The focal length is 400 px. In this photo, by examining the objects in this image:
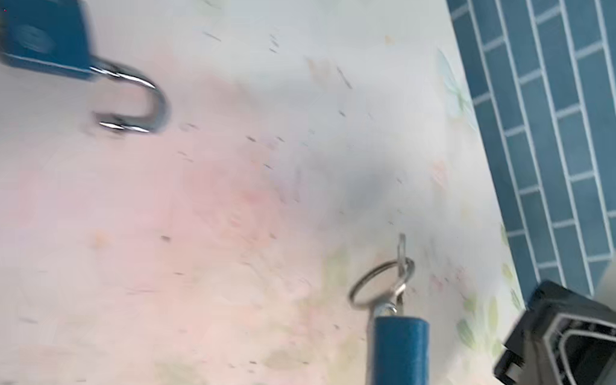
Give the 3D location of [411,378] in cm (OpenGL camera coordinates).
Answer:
(2.1, -3.5, -7.4)

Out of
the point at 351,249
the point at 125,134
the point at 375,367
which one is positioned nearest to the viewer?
the point at 375,367

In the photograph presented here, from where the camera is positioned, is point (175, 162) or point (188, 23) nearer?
point (175, 162)

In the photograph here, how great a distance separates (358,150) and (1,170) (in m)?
0.254

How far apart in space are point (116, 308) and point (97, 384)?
1.44 inches

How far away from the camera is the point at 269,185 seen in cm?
31.5

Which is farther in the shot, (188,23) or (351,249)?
(351,249)

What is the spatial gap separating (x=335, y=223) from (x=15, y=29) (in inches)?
8.36

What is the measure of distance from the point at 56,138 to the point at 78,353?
10.1 centimetres

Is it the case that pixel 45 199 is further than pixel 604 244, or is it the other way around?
pixel 604 244

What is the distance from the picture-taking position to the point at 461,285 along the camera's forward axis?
1.513 ft

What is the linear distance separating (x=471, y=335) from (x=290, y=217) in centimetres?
28.9

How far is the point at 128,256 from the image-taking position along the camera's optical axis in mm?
243

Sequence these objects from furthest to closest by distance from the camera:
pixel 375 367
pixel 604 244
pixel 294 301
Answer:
pixel 604 244, pixel 294 301, pixel 375 367

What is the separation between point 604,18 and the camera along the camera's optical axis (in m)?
0.517

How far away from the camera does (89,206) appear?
23.8 cm

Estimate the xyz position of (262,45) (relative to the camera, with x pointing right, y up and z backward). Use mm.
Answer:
(-30, 99, -346)

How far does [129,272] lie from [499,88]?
1.930ft

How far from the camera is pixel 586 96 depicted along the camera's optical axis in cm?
54.3

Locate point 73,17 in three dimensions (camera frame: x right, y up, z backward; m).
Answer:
(-0.111, 0.077, -0.249)

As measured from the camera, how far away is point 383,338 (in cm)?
7.8

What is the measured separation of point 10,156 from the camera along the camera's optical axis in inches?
8.88

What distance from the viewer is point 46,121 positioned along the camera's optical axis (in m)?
0.240
